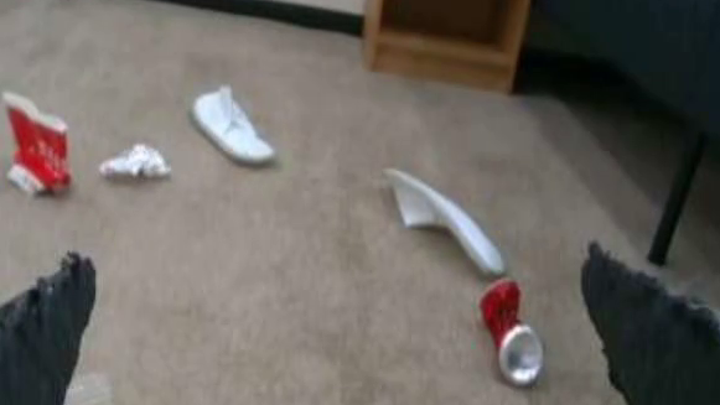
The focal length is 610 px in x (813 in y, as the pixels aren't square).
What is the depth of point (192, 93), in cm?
131.2
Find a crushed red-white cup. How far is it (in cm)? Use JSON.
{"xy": [36, 145], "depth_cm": 89.5}
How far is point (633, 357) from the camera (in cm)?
10.7
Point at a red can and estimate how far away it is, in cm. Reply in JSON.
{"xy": [511, 330], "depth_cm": 72.8}
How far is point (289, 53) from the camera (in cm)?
163.1
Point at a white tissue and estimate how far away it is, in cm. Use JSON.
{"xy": [134, 161], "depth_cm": 97.0}
